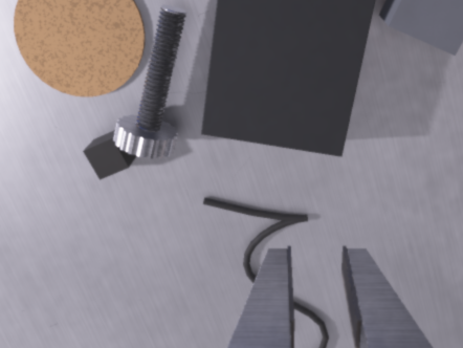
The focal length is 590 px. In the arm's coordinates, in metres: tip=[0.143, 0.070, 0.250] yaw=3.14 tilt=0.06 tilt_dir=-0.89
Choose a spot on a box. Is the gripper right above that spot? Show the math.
Box: at (291, 26)
Where the gripper would land: (303, 37)
Error right in the image ≈ -0.008 m
Error up in the image ≈ 0.008 m
Image right, in the arm's axes = (cos(yaw), sin(yaw)) = (cos(3.14), sin(3.14)) = (-1.000, 0.002)
Image up, in the arm's axes = (-sin(yaw), cos(yaw)) = (-0.002, -1.000)
Move = error right · image right + error up · image up = -0.008 · (-1.000, 0.002) + 0.008 · (-0.002, -1.000) = (0.008, -0.008) m
New position = tip + move = (0.143, 0.070) + (0.008, -0.008) = (0.151, 0.062) m
Distance to move = √(0.008² + (-0.008)²) = 0.011 m
Lined up (within 0.02 m)? 0.011 < 0.02, so yes
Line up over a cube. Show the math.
Cube: at (434, 2)
Where the gripper would land: (303, 37)
Error right in the image ≈ 0.086 m
Error up in the image ≈ 0.025 m
Image right, in the arm's axes = (cos(yaw), sin(yaw)) = (cos(3.14), sin(3.14)) = (-1.000, 0.002)
Image up, in the arm's axes = (-sin(yaw), cos(yaw)) = (-0.002, -1.000)
Move = error right · image right + error up · image up = 0.086 · (-1.000, 0.002) + 0.025 · (-0.002, -1.000) = (-0.086, -0.025) m
New position = tip + move = (0.143, 0.070) + (-0.086, -0.025) = (0.057, 0.045) m
Distance to move = √((-0.086)² + (-0.025)²) = 0.090 m
Lined up already (within 0.02 m)? 0.090 ≥ 0.02, so no
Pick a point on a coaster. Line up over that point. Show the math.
Coaster: at (79, 30)
Where the gripper would land: (303, 37)
Error right in the image ≈ -0.173 m
Error up in the image ≈ 0.001 m
Image right, in the arm's axes = (cos(yaw), sin(yaw)) = (cos(3.14), sin(3.14)) = (-1.000, 0.002)
Image up, in the arm's axes = (-sin(yaw), cos(yaw)) = (-0.002, -1.000)
Move = error right · image right + error up · image up = -0.173 · (-1.000, 0.002) + 0.001 · (-0.002, -1.000) = (0.173, -0.001) m
New position = tip + move = (0.143, 0.070) + (0.173, -0.001) = (0.316, 0.069) m
Distance to move = √(0.173² + (-0.001)²) = 0.173 m
Lined up already (within 0.02 m)? 0.173 ≥ 0.02, so no
